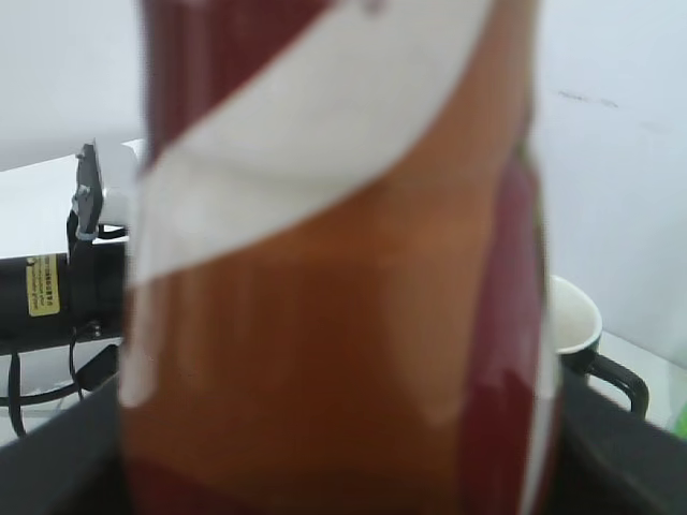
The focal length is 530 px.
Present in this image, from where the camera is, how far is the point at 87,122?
0.670 m

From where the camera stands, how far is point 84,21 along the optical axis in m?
0.627

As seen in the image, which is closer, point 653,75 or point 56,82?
point 653,75

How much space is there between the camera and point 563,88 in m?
0.489

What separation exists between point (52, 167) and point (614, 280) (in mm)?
619

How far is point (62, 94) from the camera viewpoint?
0.643 meters

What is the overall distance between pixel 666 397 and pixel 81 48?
0.697 m

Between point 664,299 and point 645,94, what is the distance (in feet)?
0.577

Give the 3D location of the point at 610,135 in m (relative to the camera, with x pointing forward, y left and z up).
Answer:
(0.475, -0.237, 0.092)

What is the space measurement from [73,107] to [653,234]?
652 millimetres

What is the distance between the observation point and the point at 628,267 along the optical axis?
0.469 metres

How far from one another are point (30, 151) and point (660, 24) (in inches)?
27.05

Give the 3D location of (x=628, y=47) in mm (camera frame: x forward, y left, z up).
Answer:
(453, -241, 163)

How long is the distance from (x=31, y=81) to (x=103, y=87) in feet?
0.257

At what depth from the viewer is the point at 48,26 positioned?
608mm

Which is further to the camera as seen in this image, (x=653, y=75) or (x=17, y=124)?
(x=17, y=124)

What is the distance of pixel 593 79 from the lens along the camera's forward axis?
0.475 metres

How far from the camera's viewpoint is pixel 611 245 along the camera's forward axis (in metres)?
0.478

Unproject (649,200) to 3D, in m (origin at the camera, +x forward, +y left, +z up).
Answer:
(0.459, -0.262, 0.033)

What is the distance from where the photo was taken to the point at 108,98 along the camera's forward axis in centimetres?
67.3

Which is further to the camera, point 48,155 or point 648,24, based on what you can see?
point 48,155
